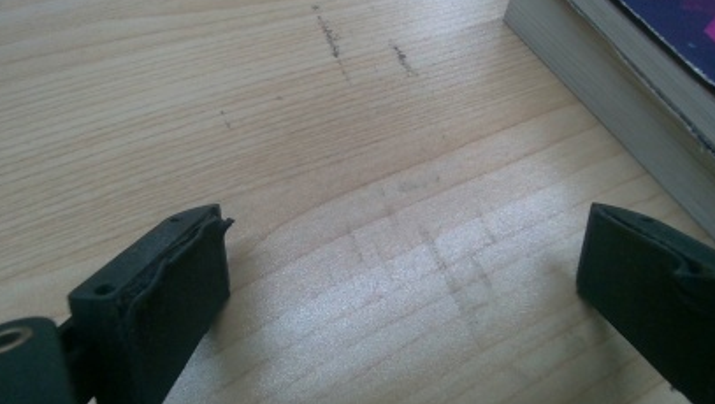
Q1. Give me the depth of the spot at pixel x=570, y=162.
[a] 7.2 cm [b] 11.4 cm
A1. b

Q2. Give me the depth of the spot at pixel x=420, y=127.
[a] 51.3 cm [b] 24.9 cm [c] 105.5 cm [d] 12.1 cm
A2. d

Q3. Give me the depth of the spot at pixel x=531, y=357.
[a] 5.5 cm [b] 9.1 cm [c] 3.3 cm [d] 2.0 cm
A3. b

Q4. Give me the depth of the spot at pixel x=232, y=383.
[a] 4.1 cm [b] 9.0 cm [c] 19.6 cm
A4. b

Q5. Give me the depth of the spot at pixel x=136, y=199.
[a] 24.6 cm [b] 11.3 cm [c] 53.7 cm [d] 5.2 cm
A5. b

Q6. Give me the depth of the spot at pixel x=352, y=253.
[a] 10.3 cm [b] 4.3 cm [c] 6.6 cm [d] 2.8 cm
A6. a

